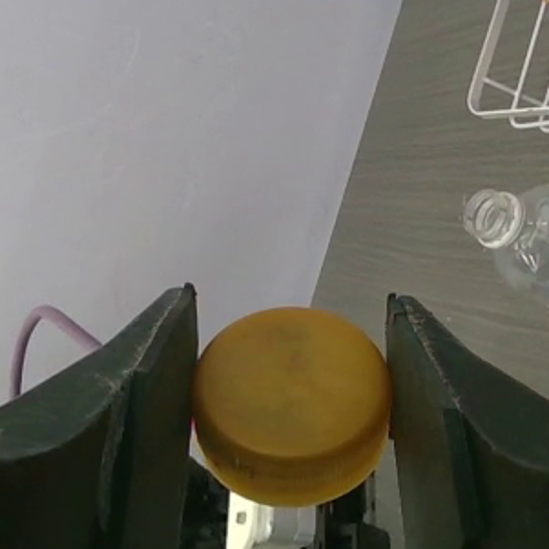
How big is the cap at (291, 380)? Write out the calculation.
True size ≈ 3.8 cm
Opposite edges: (291, 309), (291, 506)
Apparent size = 506 - 309 = 197 px
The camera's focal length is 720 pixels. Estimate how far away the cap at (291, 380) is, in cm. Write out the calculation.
Distance from the camera = focal length · true size / apparent size = 720 · 3.8 / 197 = 13.9 cm
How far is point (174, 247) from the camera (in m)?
0.897
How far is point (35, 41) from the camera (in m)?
0.811
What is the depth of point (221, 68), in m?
0.911
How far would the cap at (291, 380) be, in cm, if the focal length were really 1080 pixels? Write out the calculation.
Distance from the camera = focal length · true size / apparent size = 1080 · 3.8 / 197 = 20.8 cm
